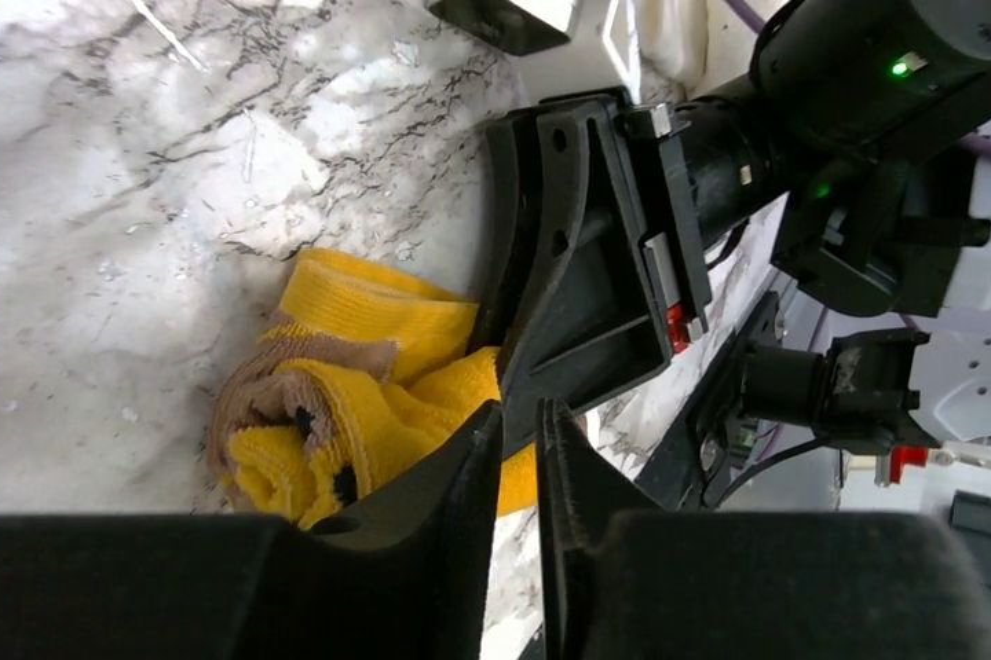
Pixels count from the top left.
Which direction and how far sideways to align the fingertips with the towel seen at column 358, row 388? Reply in plain English.
Close to 4.3cm left.
distance from camera to the towel? Reply in plain English.
15.7cm or so.
